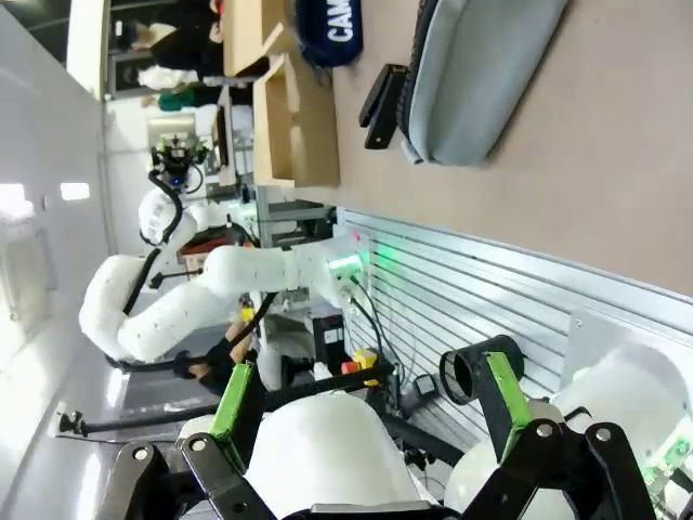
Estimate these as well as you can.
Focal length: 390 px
Query: What's the straight distance from the surface at (365, 272) over to the surface at (530, 489)? No need to be exact.
Result: 78 centimetres
Query: What's the straight distance from the surface at (559, 206) over to the surface at (508, 450)? No need to be exact.
Result: 28 centimetres
Query: What's the straight distance from the surface at (482, 251) over to the surface at (87, 374)? No need to be exact.
Result: 345 centimetres
Query: How far does the surface at (559, 206) lie from the point of view of this shot? No need to be exact.
Result: 31 centimetres
Query: If you measured from the camera, would the surface at (580, 309) or the surface at (365, 272) be closer?
Result: the surface at (580, 309)
